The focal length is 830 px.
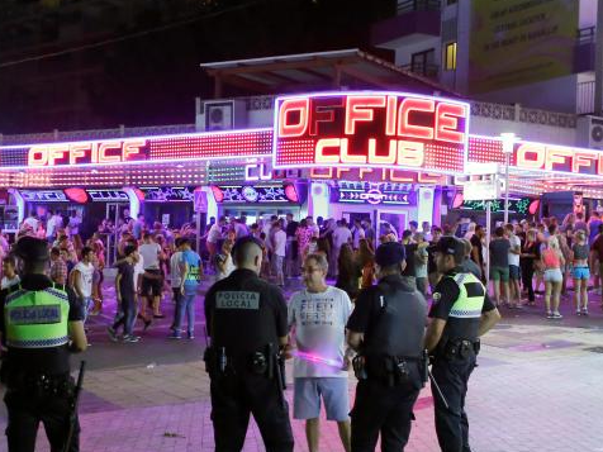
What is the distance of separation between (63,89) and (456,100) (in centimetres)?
4218

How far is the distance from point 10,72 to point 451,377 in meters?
62.8

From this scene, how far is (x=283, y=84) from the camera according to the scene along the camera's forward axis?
31347mm

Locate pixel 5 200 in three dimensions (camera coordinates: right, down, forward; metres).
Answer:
(-11.99, -1.04, 32.82)

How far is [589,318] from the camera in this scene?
17.8 m

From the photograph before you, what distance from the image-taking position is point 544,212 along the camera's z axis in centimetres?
2829

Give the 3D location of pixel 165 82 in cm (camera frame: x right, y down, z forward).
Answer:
(-804, -845, 4877)

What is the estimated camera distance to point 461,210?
27.3 metres

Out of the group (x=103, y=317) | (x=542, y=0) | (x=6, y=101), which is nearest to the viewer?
(x=103, y=317)

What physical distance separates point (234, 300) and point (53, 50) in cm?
5785

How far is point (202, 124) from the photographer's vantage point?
88.0ft

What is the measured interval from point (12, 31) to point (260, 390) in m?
66.5

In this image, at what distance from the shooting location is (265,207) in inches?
1004

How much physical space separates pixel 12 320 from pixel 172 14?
1925 inches

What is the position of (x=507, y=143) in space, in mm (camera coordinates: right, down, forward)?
(4387, -1772, 18660)

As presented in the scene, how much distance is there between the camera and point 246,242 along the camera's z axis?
5365mm

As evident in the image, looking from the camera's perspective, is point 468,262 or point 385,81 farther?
point 385,81

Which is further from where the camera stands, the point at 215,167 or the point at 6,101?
the point at 6,101

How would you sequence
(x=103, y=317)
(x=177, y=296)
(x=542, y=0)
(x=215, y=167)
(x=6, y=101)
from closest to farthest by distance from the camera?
(x=177, y=296) < (x=103, y=317) < (x=215, y=167) < (x=542, y=0) < (x=6, y=101)

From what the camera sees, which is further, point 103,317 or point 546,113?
point 546,113

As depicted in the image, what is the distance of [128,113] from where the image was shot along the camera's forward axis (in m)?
50.1

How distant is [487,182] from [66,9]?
51.0 meters

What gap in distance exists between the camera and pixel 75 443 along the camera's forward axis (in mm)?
4896
